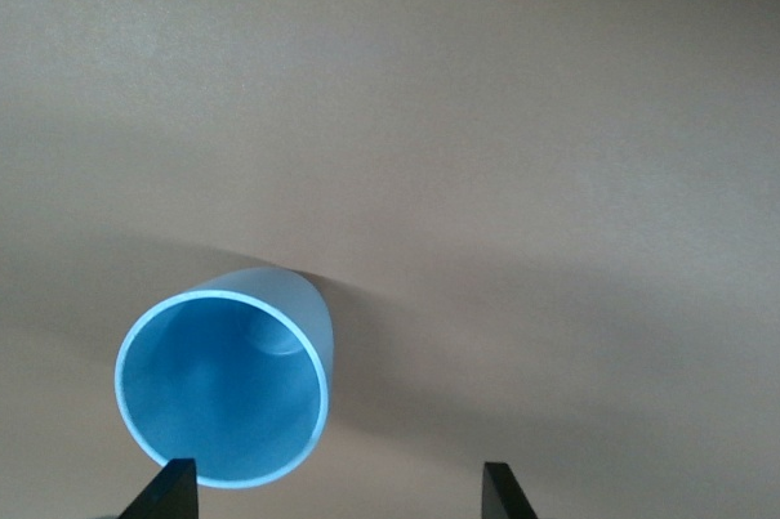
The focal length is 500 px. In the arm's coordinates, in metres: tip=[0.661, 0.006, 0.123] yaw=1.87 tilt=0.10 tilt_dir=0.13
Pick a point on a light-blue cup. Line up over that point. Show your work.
Light-blue cup: at (223, 367)
Going straight down, the gripper lands at: (359, 351)
Offset right in the image ≈ -0.067 m
Offset up in the image ≈ 0.002 m
Image right, in the arm's axes = (cos(yaw), sin(yaw)) = (cos(1.87), sin(1.87)) = (-0.295, 0.956)
Image up, in the arm's axes = (-sin(yaw), cos(yaw)) = (-0.956, -0.295)
Move = offset right * image right + offset up * image up = -0.067 * (-0.295, 0.956) + 0.002 * (-0.956, -0.295) = (0.018, -0.065) m
New position = tip + move = (0.661, 0.006) + (0.018, -0.065) = (0.679, -0.059) m
Length of the move = sqrt(0.018^2 + (-0.065)^2) = 0.067 m
Lined up to begin with (within 0.02 m)? 0.067 >= 0.02, so no
